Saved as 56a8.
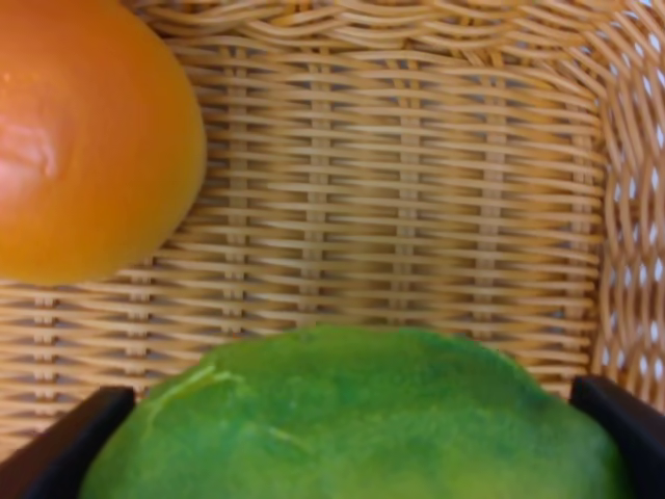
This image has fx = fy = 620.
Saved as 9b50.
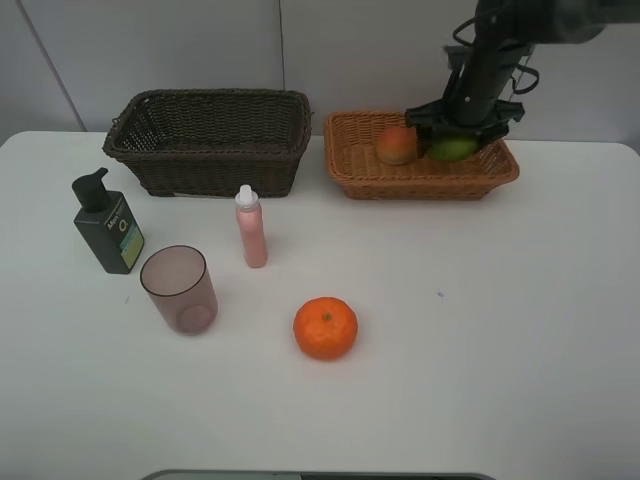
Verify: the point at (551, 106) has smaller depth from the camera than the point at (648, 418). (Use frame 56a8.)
no

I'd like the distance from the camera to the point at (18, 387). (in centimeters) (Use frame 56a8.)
18.2 cm

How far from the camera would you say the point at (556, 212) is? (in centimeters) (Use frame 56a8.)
18.6 cm

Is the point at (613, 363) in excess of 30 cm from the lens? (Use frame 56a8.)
no

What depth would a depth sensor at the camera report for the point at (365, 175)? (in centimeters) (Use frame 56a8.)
18.3 cm

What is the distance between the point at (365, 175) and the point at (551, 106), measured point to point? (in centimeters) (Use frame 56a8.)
5.8 cm

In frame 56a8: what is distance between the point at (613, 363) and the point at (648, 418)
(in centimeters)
9.0 cm

